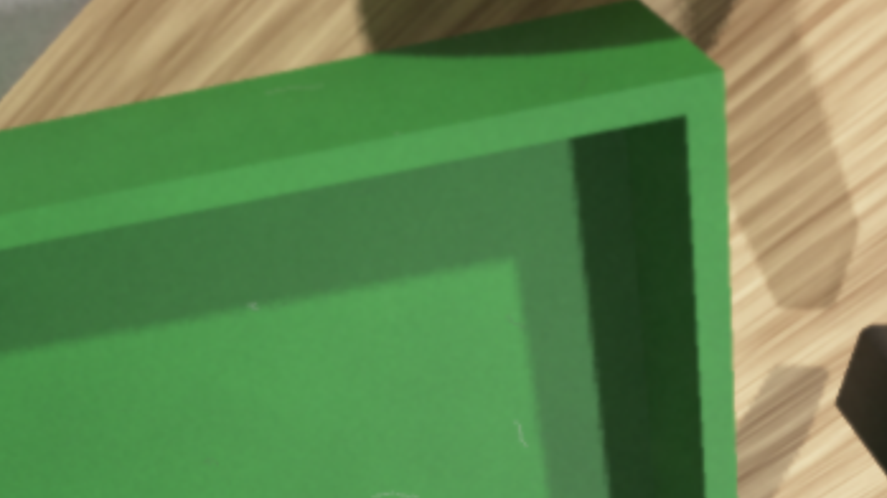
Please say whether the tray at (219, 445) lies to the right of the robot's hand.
nope
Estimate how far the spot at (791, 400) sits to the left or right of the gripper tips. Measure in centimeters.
Estimate: 4cm to the right.
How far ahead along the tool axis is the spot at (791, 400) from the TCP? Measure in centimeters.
Something like 1cm.
